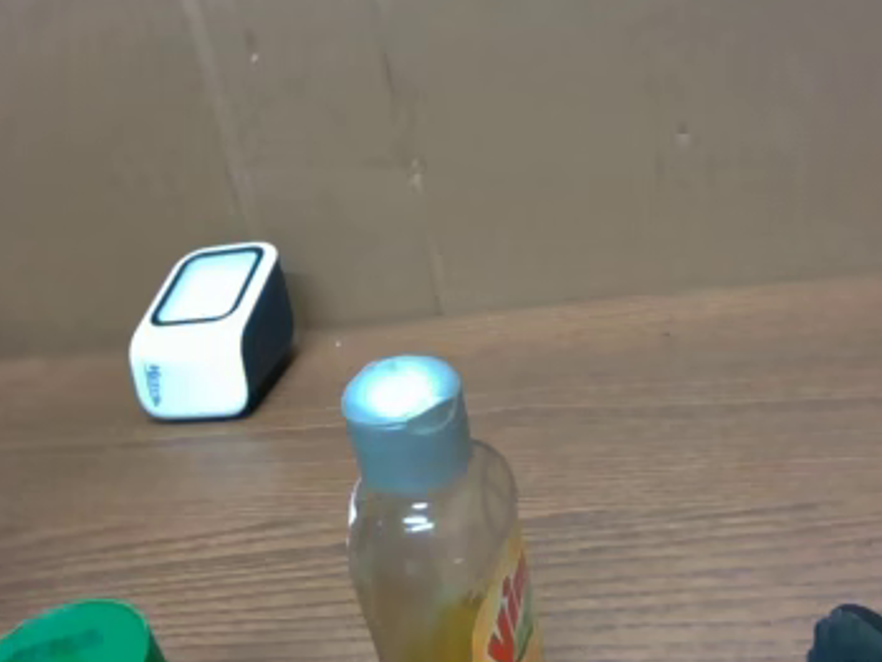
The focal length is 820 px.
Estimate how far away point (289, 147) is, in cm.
63.1
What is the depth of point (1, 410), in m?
0.677
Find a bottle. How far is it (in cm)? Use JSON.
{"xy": [435, 536], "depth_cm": 21.0}
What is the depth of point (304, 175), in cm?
63.9
